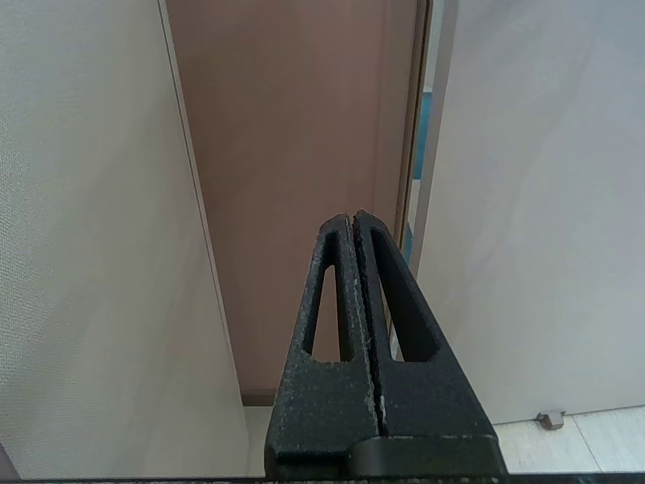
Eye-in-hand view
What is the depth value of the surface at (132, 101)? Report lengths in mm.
Estimated at 351 mm.

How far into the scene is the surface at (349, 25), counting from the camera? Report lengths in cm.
54.6 cm from the camera.

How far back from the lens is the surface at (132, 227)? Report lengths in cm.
Roughly 34.3 cm.

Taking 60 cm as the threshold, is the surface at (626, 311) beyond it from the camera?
yes

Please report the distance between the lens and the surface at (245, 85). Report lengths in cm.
It's 58.2 cm away.

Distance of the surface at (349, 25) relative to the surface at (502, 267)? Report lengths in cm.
Roughly 39.9 cm.

